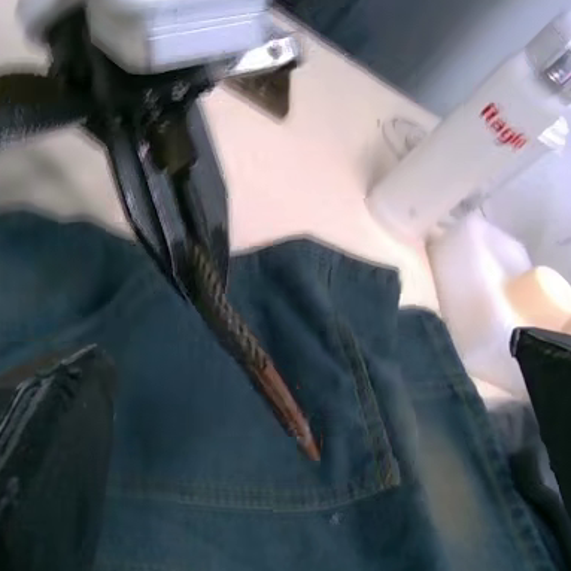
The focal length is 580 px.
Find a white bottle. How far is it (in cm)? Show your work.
Position in the image: (476, 146)
Edge pixels: (466, 100), (524, 160)
Size in the image = √((524 − 466)² + (160 − 100)²) = 83 px
True size ≈ 6.6 cm
Depth = focal length × true size / size in the image = 580 × 6.6 / 83 = 46.1 cm
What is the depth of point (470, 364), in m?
0.467
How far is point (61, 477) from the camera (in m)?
0.072
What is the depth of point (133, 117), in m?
0.175
